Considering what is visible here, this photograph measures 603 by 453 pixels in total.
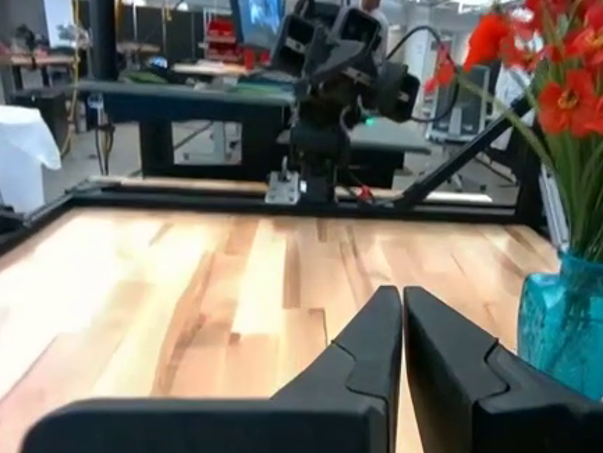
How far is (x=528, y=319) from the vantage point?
32.6cm

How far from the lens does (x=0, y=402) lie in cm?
33.6

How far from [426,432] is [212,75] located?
4.055 ft

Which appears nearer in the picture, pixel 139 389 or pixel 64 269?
pixel 139 389

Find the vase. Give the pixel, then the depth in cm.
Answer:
(578,335), 29.5 cm

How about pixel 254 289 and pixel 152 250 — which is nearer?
pixel 254 289

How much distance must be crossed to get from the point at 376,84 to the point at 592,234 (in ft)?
1.074

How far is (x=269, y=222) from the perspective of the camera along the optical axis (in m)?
0.692

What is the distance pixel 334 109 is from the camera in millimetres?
631

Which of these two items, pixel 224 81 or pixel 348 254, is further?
pixel 224 81

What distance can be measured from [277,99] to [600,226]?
0.821 meters

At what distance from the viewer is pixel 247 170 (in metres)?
1.089

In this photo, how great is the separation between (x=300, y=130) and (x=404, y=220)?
0.223m

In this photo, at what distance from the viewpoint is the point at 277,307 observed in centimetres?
46.4

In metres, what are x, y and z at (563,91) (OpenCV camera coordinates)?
(0.147, -0.076, 0.235)

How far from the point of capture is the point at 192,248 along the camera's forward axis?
1.937 feet

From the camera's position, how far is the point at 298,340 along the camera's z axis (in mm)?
411

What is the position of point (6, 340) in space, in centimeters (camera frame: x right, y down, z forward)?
(-24.1, 9.4, 40.4)
